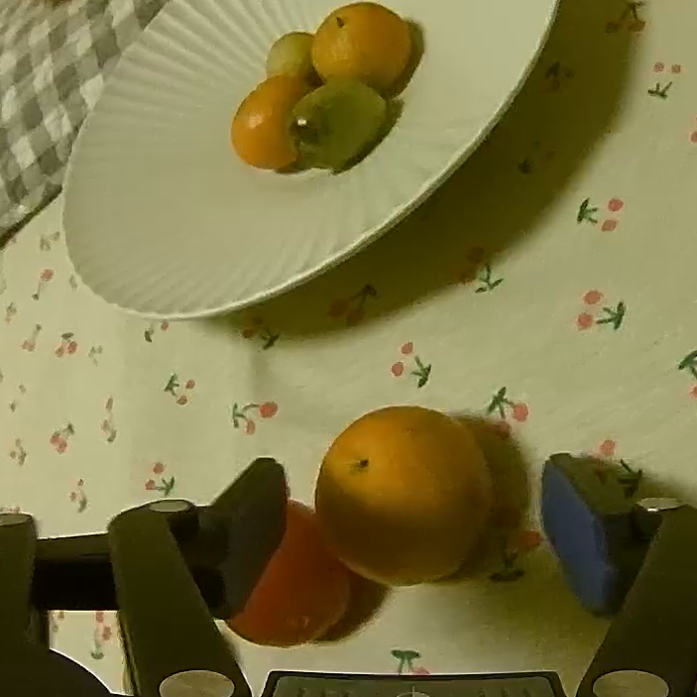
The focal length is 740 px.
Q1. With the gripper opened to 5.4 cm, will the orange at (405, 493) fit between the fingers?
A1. yes

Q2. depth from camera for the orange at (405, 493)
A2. 14.7 cm

